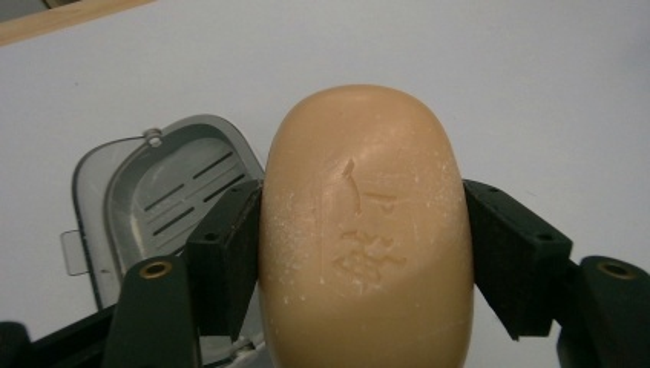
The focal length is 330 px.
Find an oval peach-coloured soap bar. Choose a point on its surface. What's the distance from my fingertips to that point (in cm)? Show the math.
Where the fingertips would meet: at (353, 206), depth ≈ 11.4 cm
Oval peach-coloured soap bar: at (367, 279), depth ≈ 7.0 cm
Forward = object depth - fingertip depth = 7.0 - 11.4 = -4.4 cm
Right of the fingertips ≈ -0.1 cm
Down from the fingertips ≈ 1.3 cm
Straight-line distance = sqrt(forward^2 + right^2 + down^2) = sqrt((-4.4)^2 + (-0.1)^2 + 1.3^2) = 4.6 cm
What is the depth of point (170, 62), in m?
0.276
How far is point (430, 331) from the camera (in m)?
0.070
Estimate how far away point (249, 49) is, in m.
0.284
